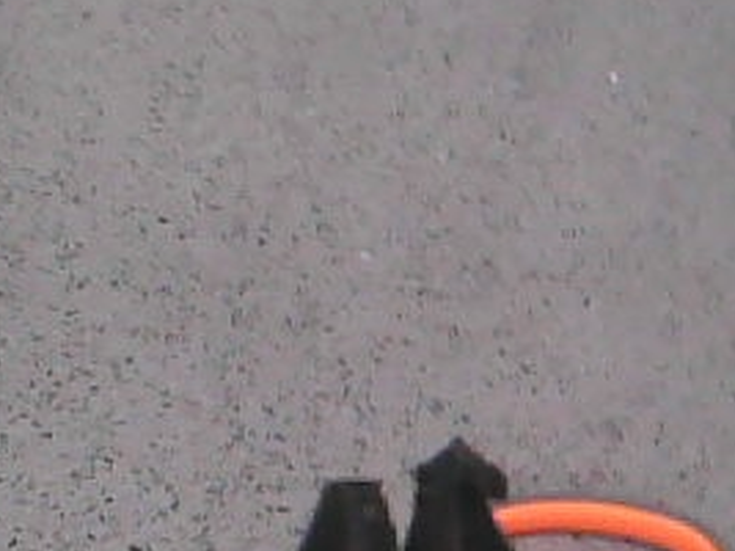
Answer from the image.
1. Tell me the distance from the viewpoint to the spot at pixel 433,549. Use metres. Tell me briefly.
It's 0.100 m away.
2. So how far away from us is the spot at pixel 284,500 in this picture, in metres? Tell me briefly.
0.354 m or so.
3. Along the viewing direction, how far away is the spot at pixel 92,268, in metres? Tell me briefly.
Somewhere near 0.401 m.
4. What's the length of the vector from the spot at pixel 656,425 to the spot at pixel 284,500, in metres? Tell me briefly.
~0.111 m
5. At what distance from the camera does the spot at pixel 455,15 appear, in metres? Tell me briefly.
Approximately 0.521 m.
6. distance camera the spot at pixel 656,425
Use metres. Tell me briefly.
It's 0.389 m away.
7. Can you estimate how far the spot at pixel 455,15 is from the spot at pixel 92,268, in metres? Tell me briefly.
Roughly 0.194 m in a straight line.
